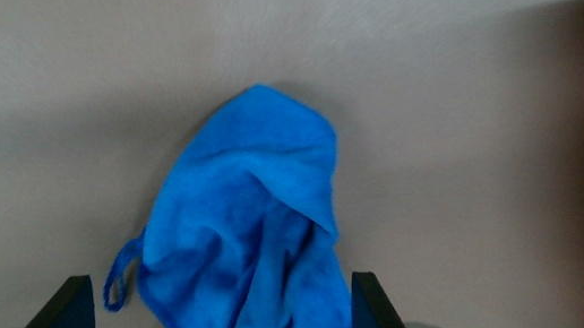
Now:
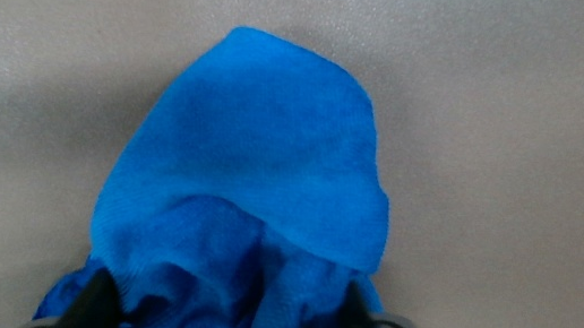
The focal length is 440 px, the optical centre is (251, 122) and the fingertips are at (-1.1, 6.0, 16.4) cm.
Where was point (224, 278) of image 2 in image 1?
[239, 238]
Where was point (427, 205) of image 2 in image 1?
[366, 194]
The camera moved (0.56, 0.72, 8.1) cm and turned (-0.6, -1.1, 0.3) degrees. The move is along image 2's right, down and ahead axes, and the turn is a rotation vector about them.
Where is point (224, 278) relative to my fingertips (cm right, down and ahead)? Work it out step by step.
Same point in image 1: (239, 238)
Lens distortion: small
Corrected for the turn = (239, 238) rotated by (0.6, 1.1, -0.3) degrees = (248, 233)
Parallax in y = 233 - 278 = -45 px
Pixels from centre = 233 - 122 = 111 px
Depth = (focal length × move down - pixels from centre × move ahead) / parallax = (440 × 0.72 - 111 × 8.1) / (-45) = (316.8 - 899.1) / (-45) = -582.3 / (-45) = 12.9 cm
Right of the camera = (x - centre x) × depth / focal length = (224 - 251) × 12.9 / 440 = -0.8 cm
Down from the camera = (y - centre y) × depth / focal length = (278 - 122) × 12.9 / 440 = 4.6 cm
From the fingertips = (right, down, depth) - fingertips = (-0.8, 4.6, 12.9) - (-1.1, 6.0, 16.4) = (0.3, -1.4, -3.5) cm
Is that point where the fingertips would close? maybe
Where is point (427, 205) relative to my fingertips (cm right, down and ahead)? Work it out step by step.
Same point in image 1: (366, 194)
Lens distortion: small
Corrected for the turn = (366, 194) rotated by (0.6, 1.1, -0.3) degrees = (375, 189)
Parallax in x = 375 - 427 = -52 px
Pixels from centre = 375 - 251 = 124 px
Depth = (focal length × move right - pixels from centre × move ahead) / parallax = (440 × 0.56 - 124 × 8.1) / (-52) = (246.4 - 1004.4) / (-52) = -758 / (-52) = 14.6 cm
Right of the camera = (x - centre x) × depth / focal length = (427 - 251) × 14.6 / 440 = 5.8 cm
Down from the camera = (y - centre y) × depth / focal length = (205 - 122) × 14.6 / 440 = 2.8 cm
From the fingertips = (right, down, depth) - fingertips = (5.8, 2.8, 14.6) - (-1.1, 6.0, 16.4) = (6.9, -3.2, -1.8) cm
Is that point where the fingertips would close? no
